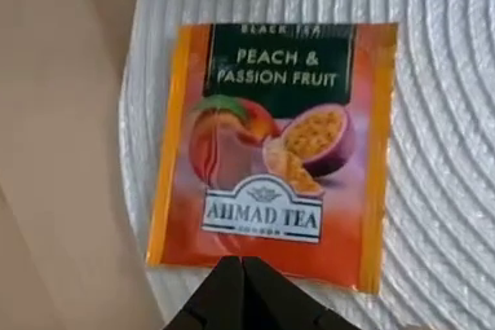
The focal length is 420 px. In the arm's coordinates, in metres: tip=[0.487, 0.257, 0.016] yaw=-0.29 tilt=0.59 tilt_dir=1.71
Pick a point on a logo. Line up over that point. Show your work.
Logo: pixel (257, 210)
Spot straight below the gripper: (251, 272)
Offset right in the image ≈ 0.002 m
Offset up in the image ≈ 0.017 m
Image right, in the arm's axes = (cos(yaw), sin(yaw)) = (cos(-0.29), sin(-0.29)) = (0.958, -0.286)
Image up, in the arm's axes = (-sin(yaw), cos(yaw)) = (0.286, 0.958)
Move = offset right * image right + offset up * image up = 0.002 * (0.958, -0.286) + 0.017 * (0.286, 0.958) = (0.007, 0.016) m
Goal = tip + move = (0.487, 0.257) + (0.007, 0.016) = (0.494, 0.273) m
Distance to move = sqrt(0.007^2 + 0.016^2) = 0.017 m
Lined up before the move (within 0.02 m)? 0.017 < 0.02, so yes
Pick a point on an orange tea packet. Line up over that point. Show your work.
Orange tea packet: pixel (272, 168)
Spot straight below the gripper: (251, 272)
Offset right in the image ≈ 0.006 m
Offset up in the image ≈ 0.028 m
Image right, in the arm's axes = (cos(yaw), sin(yaw)) = (cos(-0.29), sin(-0.29)) = (0.958, -0.286)
Image up, in the arm's axes = (-sin(yaw), cos(yaw)) = (0.286, 0.958)
Move = offset right * image right + offset up * image up = 0.006 * (0.958, -0.286) + 0.028 * (0.286, 0.958) = (0.014, 0.025) m
Goal = tip + move = (0.487, 0.257) + (0.014, 0.025) = (0.501, 0.282) m
Distance to move = sqrt(0.014^2 + 0.025^2) = 0.029 m
Lined up before the move (within 0.02 m)? 0.029 >= 0.02, so no
